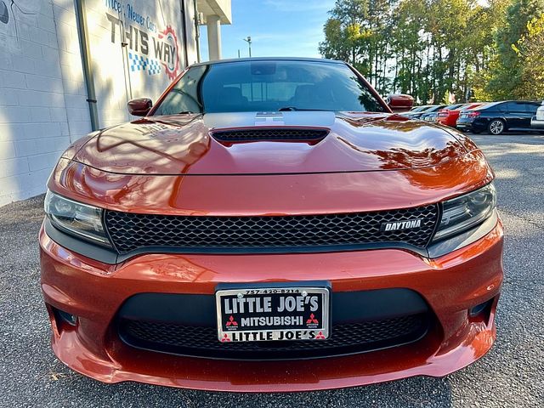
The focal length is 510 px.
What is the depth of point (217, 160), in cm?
189.4
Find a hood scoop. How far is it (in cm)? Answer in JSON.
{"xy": [270, 134], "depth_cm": 215.5}
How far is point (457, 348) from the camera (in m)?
1.883
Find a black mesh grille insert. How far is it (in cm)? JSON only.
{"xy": [266, 230], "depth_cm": 174.5}
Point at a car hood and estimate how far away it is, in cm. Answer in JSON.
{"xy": [270, 155], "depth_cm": 190.9}
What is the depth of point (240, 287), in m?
1.672
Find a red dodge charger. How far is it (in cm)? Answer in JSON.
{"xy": [270, 235], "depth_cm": 174.8}
